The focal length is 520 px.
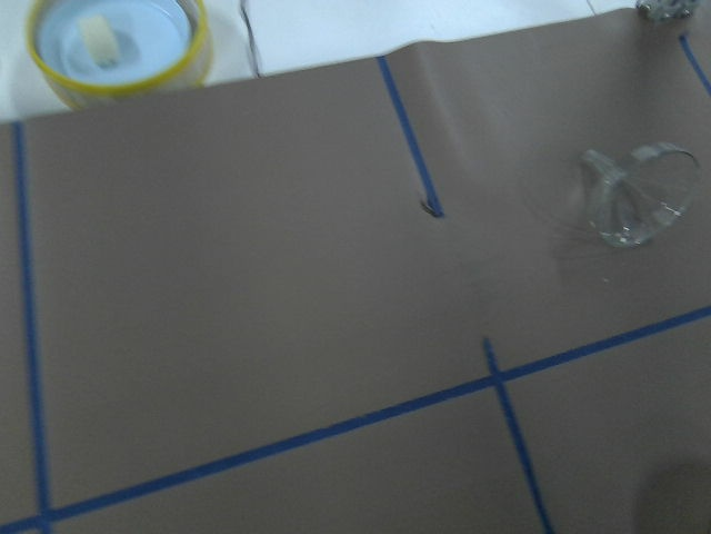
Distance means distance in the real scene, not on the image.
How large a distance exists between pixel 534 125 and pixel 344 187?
0.783 ft

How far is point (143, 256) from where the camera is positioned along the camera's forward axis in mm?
498

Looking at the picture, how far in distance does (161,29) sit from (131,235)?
0.909 feet

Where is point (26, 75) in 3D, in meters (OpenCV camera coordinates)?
(-0.381, -0.224, 0.593)

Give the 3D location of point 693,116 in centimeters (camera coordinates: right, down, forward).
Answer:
(41.0, -18.5, 62.2)

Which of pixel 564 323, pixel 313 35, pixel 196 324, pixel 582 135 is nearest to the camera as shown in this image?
pixel 196 324

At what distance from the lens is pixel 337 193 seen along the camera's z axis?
1.775 feet

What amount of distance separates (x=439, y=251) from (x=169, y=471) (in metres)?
0.323

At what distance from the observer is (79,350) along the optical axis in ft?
1.520

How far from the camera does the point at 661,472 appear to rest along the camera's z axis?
48.1 centimetres

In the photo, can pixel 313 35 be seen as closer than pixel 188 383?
No

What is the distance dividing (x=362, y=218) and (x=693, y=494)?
409mm

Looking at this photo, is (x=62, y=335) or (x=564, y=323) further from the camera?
(x=564, y=323)

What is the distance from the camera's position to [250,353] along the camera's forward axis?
47.9 centimetres

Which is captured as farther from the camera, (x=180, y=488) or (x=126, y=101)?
(x=126, y=101)

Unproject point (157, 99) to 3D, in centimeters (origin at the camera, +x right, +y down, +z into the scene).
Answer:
(-21.4, -18.3, 55.7)

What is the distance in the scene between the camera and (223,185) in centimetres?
53.1

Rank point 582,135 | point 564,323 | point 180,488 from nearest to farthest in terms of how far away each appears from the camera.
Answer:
point 180,488, point 564,323, point 582,135

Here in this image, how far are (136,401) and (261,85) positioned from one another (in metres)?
0.355

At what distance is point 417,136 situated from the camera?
0.575 m

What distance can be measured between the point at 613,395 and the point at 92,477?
0.479m

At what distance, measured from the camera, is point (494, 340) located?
0.505 m

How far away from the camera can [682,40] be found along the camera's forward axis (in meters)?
0.660
